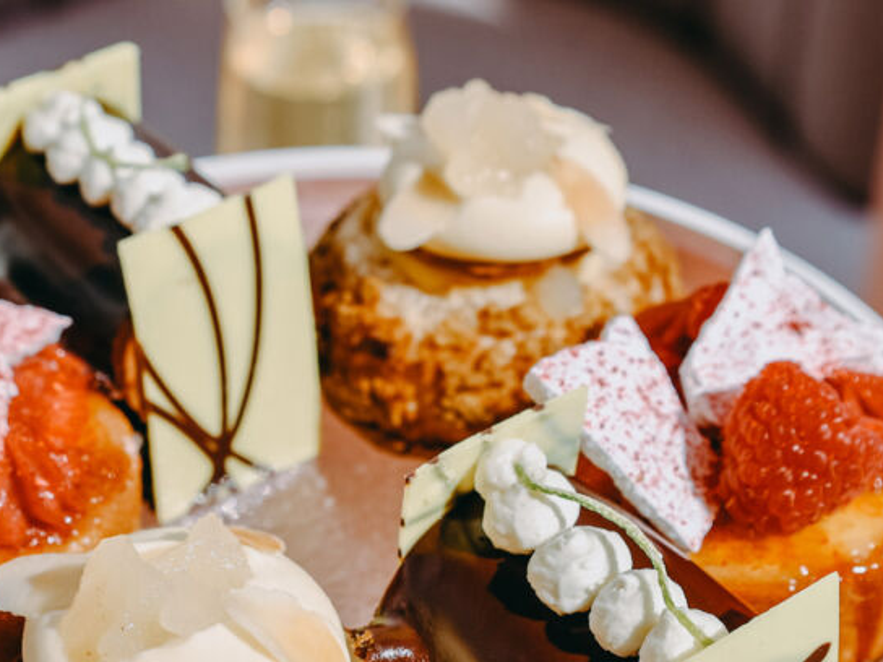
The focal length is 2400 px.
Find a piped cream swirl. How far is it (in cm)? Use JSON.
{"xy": [174, 649], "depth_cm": 27.1}
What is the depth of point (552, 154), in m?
0.34
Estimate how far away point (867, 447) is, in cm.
30.9
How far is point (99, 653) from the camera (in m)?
0.27
